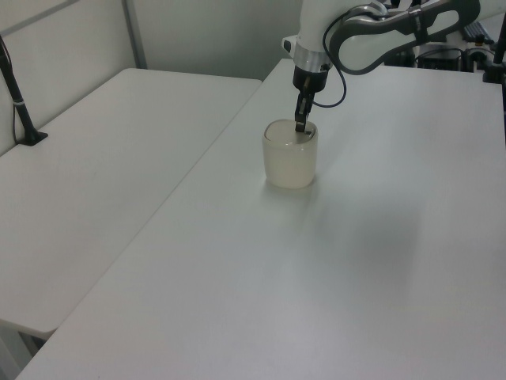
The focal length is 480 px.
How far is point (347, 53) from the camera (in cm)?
88.1
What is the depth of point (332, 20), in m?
0.946
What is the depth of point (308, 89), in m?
1.061
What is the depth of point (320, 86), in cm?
106.2
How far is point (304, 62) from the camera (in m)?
1.014
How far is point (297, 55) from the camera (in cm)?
102.1
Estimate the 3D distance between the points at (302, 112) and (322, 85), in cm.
7.1
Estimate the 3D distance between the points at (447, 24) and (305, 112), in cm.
34.6
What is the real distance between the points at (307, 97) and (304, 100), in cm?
0.8
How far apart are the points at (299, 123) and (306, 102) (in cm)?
8.2
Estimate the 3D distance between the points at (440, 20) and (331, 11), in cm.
20.7
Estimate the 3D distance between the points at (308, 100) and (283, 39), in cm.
14.6
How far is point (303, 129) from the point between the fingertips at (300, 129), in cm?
1.3
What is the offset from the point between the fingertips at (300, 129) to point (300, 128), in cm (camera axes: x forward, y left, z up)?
-1.7, 0.2, 0.0
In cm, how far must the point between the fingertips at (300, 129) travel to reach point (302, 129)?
2.0
